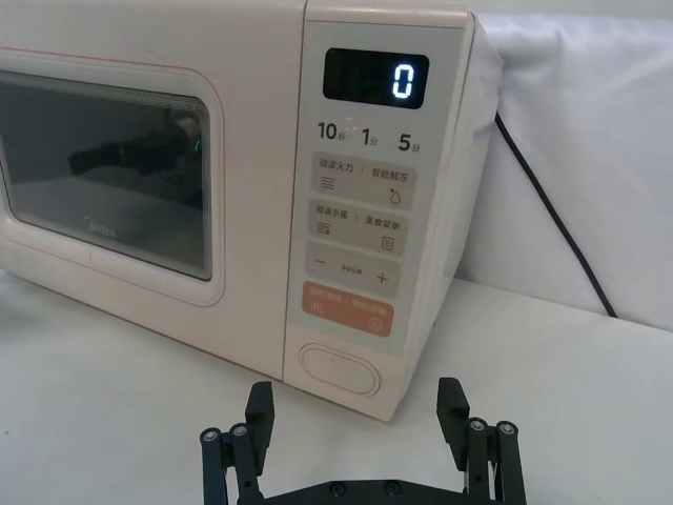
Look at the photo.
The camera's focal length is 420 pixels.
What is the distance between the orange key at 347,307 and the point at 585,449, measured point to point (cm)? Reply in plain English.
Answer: Approximately 19.5 centimetres.
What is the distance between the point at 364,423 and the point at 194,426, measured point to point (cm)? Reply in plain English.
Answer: Approximately 11.3 centimetres.
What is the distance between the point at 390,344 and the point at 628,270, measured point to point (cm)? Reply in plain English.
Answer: Approximately 34.6 centimetres.
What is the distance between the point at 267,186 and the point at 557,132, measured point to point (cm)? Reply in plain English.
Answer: Approximately 33.5 centimetres.
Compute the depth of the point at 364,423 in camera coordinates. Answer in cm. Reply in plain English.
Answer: I'd say 28.6 centimetres.
